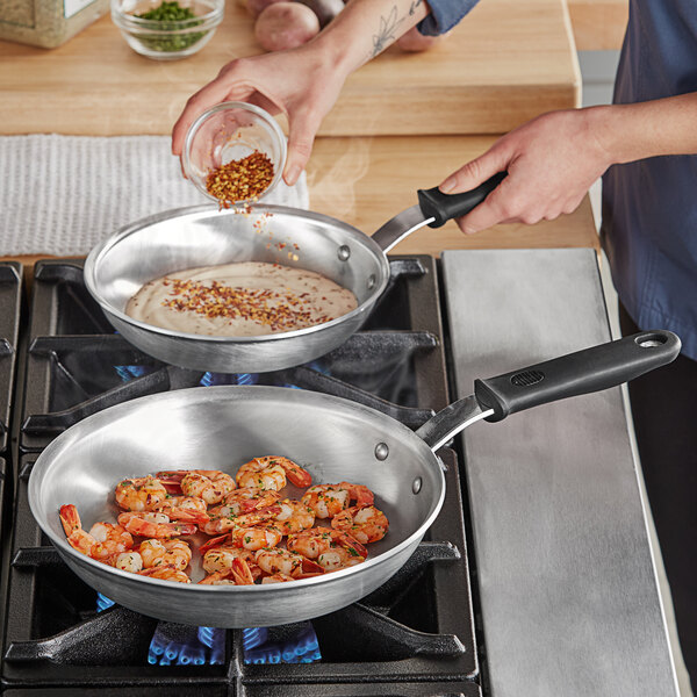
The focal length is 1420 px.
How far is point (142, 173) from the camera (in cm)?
116.6
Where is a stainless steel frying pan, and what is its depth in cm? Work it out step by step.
Pixel: (313, 447)
Edge pixels: (43, 526), (675, 354)
Size in pixels = sqrt((675 - 43)^2 + (526 - 354)^2) = 655 px
Actual size: about 38.8 cm
Depth = focal length * actual size / size in pixels = 1420 * 38.8 / 655 = 84.1 cm
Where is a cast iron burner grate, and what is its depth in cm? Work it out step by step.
Pixel: (340, 372)
Edge pixels: (27, 361), (438, 347)
Size in pixels = sqrt((438 - 27)^2 + (361 - 347)^2) = 411 px
Actual size: about 27.5 cm
Depth = focal length * actual size / size in pixels = 1420 * 27.5 / 411 = 95.0 cm
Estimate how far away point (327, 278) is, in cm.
102.0
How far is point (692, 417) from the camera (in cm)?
101.5
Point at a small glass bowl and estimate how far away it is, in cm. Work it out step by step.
Pixel: (232, 143)
Edge pixels: (182, 153), (284, 134)
Size in pixels = sqrt((284 - 182)^2 + (153 - 134)^2) = 104 px
Actual size: about 7.5 cm
Depth = focal length * actual size / size in pixels = 1420 * 7.5 / 104 = 102.4 cm
